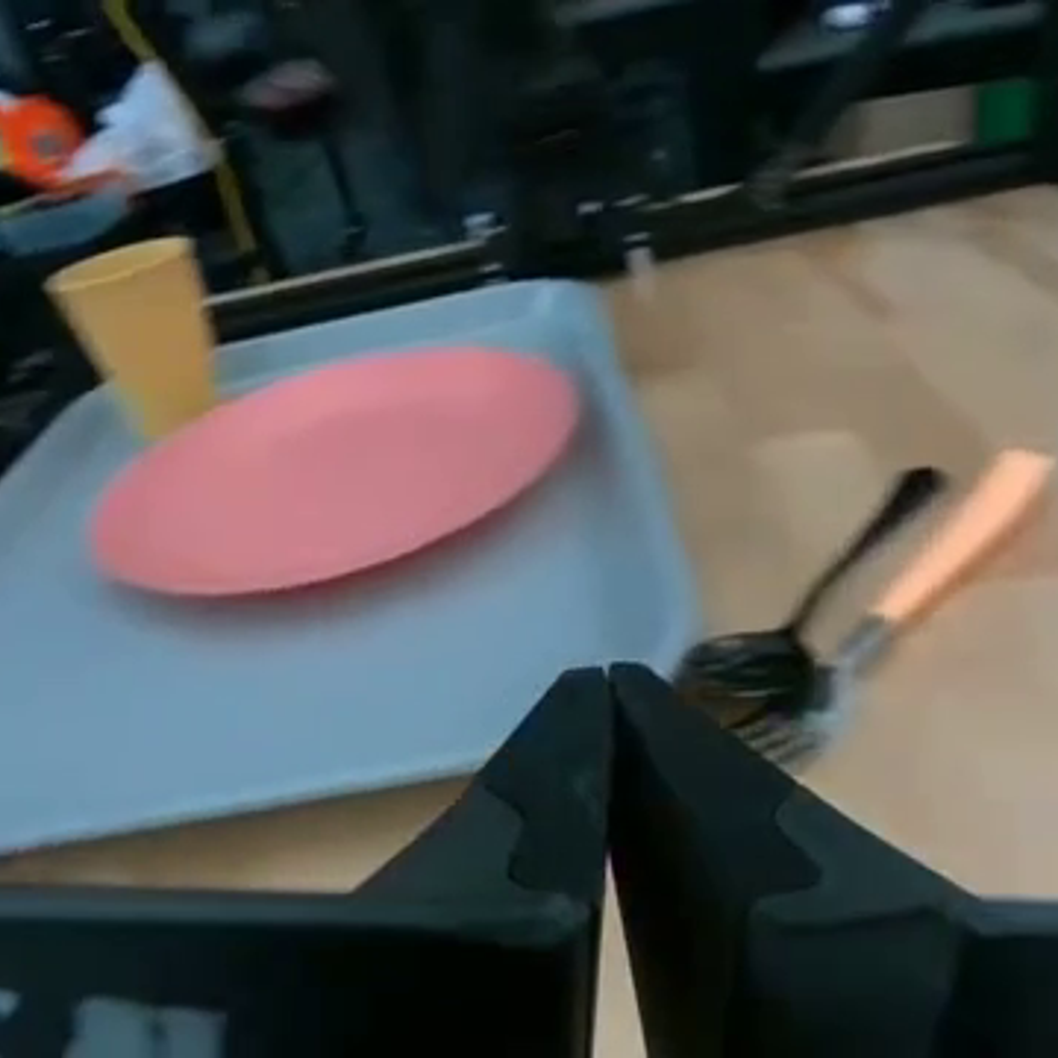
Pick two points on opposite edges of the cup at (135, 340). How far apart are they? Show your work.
Physical size ≈ 6.9 cm
Edges: (96, 361), (203, 307)
Apparent size = √((203 - 96)² + (361 - 307)²) = 120 px
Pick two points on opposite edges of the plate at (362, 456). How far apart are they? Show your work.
Physical size ≈ 24.0 cm
Edges: (91, 545), (577, 396)
Apparent size = √((577 - 91)² + (545 - 396)²) = 508 px
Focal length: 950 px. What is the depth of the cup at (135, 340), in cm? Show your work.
Distance = focal length · physical size / apparent size = 950 · 6.9 / 120 = 54.6 cm
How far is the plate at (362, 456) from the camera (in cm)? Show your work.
Distance = focal length · physical size / apparent size = 950 · 24.0 / 508 = 44.9 cm
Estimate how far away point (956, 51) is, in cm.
90.7
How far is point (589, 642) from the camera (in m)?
0.337
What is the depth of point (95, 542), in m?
0.440
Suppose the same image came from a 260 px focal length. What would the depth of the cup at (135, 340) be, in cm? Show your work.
Distance = focal length · physical size / apparent size = 260 · 6.9 / 120 = 14.9 cm
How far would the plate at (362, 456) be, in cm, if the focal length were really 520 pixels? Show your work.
Distance = focal length · physical size / apparent size = 520 · 24.0 / 508 = 24.6 cm
